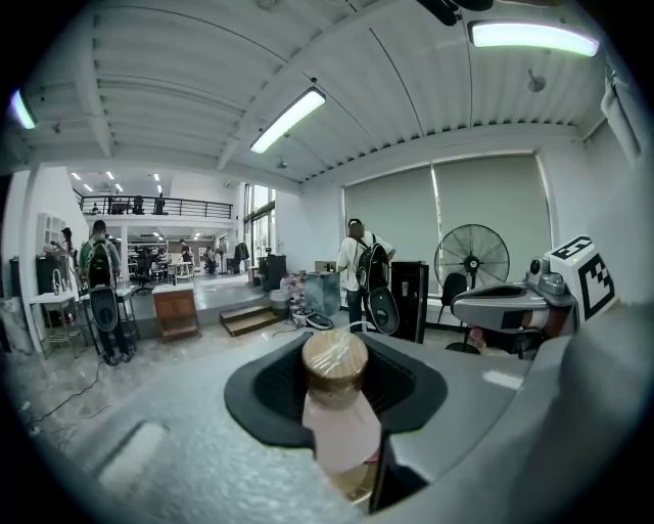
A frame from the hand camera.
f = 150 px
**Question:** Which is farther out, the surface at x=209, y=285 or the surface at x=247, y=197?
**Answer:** Probably the surface at x=247, y=197.

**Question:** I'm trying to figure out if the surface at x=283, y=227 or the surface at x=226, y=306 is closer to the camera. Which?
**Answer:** The surface at x=226, y=306 is nearer.

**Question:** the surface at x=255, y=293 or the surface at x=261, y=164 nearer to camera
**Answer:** Pretty sure it's the surface at x=261, y=164.

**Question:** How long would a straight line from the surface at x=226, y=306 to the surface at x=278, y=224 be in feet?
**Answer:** It comes to 8.6 ft.

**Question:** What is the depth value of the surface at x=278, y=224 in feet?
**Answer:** It's 13.8 ft away.

